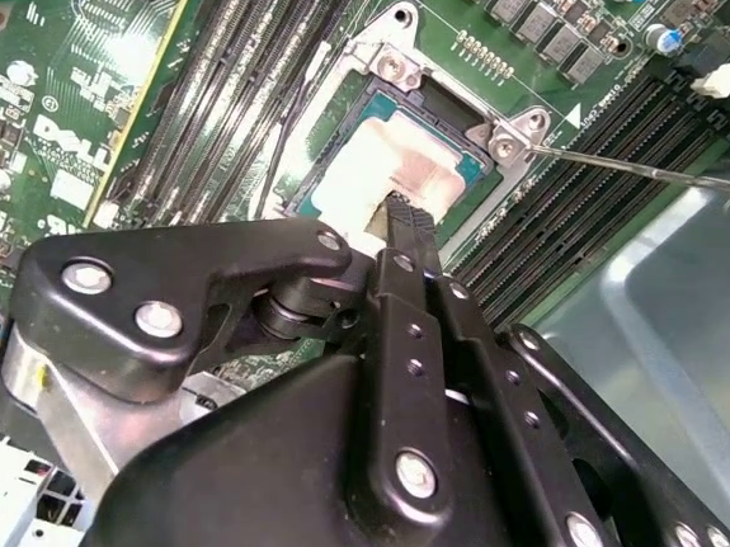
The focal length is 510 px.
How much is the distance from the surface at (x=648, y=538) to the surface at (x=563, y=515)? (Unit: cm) Roughly 2.9 centimetres.
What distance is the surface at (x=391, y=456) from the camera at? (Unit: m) Roughly 0.062 metres.
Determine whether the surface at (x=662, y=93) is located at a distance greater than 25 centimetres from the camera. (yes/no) No
